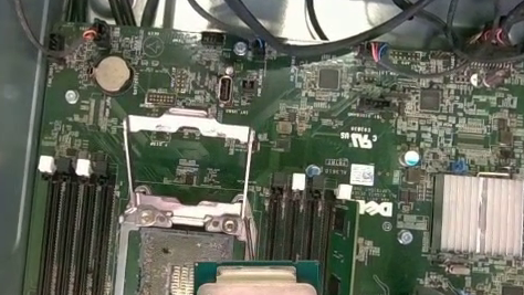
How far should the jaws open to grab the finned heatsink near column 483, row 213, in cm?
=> Just about 4.7 centimeters.
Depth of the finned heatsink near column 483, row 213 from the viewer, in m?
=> 0.233 meters, roughly.
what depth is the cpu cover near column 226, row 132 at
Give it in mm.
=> It's about 249 millimeters away.
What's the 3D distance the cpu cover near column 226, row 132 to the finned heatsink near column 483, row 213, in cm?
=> It's about 14.6 centimeters.
